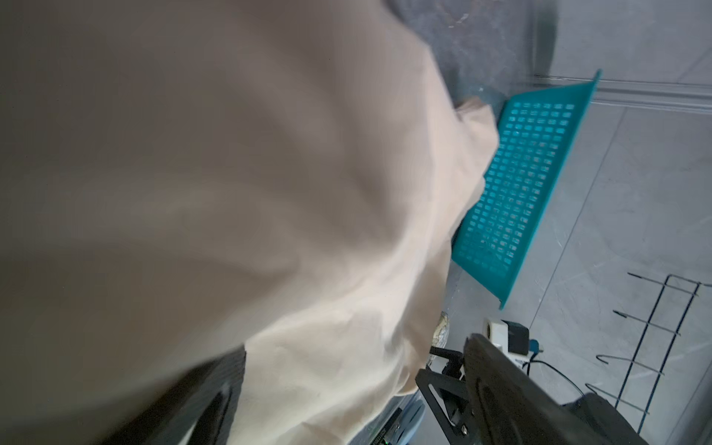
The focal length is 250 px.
Compared with the spot at (498, 197), the spot at (477, 296) is farther from the lens by 10.9 in.
distance from the spot at (595, 20) to the spot at (565, 134) is roughly 8.0 in
Relative to the camera, the spot at (215, 422) sits at a depth of 3.1 in.
Of the spot at (234, 374) and the spot at (565, 134), the one sitting further away is the spot at (565, 134).
From the spot at (234, 374) to the spot at (215, 422) it is 0.5 in.
The nearer to the camera, of the spot at (591, 259) and the spot at (595, 20), is the spot at (595, 20).
